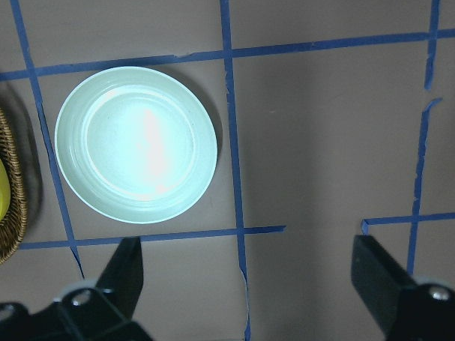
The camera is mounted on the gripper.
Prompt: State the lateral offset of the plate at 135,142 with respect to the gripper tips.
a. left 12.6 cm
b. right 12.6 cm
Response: a

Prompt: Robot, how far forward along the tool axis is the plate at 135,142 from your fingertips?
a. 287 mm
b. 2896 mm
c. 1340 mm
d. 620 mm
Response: a

